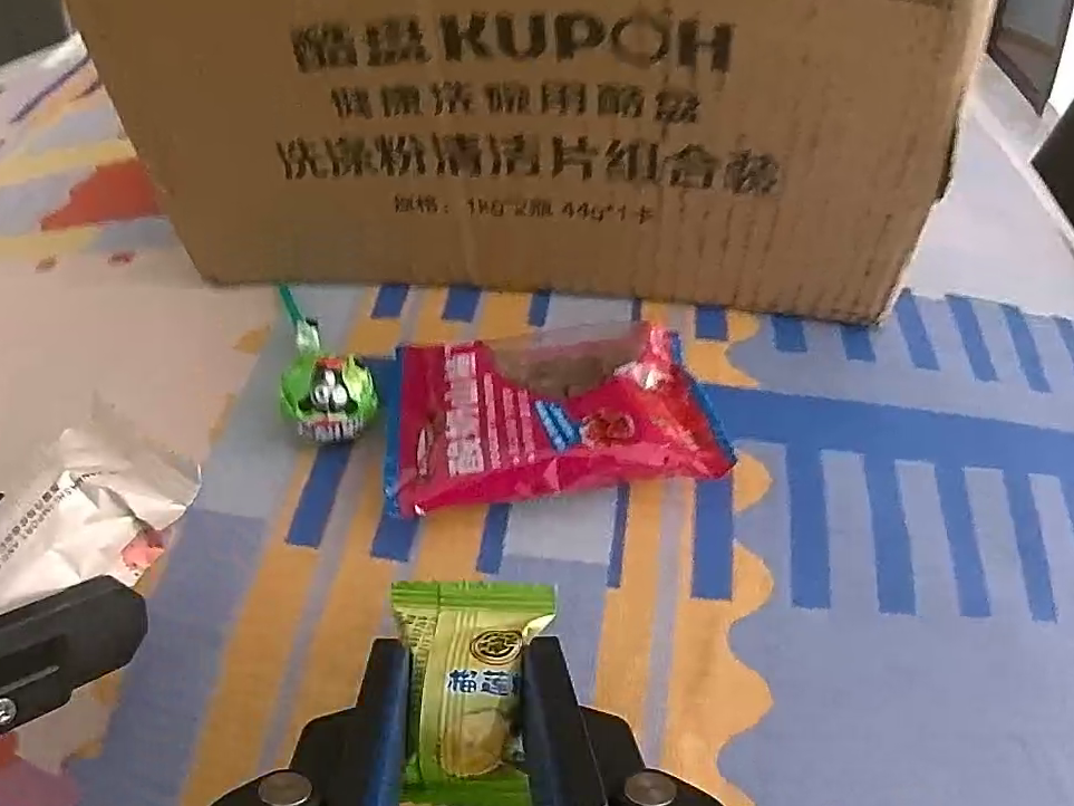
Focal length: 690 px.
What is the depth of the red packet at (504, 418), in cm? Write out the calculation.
True size: about 7.8 cm
Endpoints: (388, 433), (700, 394)
Size in the image = sqrt((700 - 388)^2 + (433 - 394)^2) = 314 px
Distance = focal length * true size / size in the image = 690 * 7.8 / 314 = 17.1 cm
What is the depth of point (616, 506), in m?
0.162
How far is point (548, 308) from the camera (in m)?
0.202
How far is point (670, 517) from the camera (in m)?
0.159
